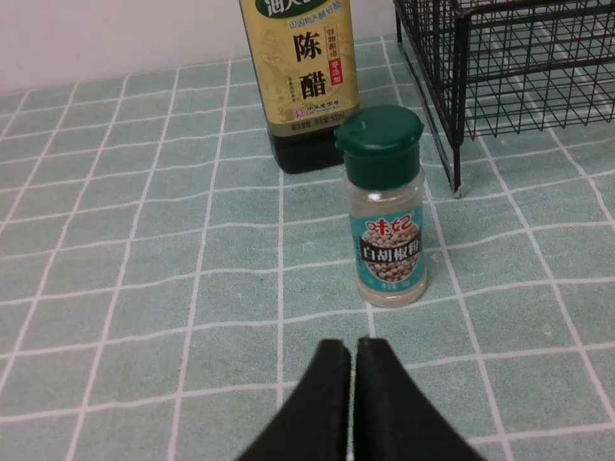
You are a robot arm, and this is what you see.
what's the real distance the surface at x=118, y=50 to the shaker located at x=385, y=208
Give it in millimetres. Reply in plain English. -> roughly 395 millimetres
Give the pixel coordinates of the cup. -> The camera can't see the cup from here.
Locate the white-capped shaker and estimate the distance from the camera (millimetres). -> There isn't a white-capped shaker in this view.
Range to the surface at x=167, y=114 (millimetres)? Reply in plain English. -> 489 millimetres or so.
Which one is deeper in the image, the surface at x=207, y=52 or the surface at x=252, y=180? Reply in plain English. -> The surface at x=207, y=52 is deeper.
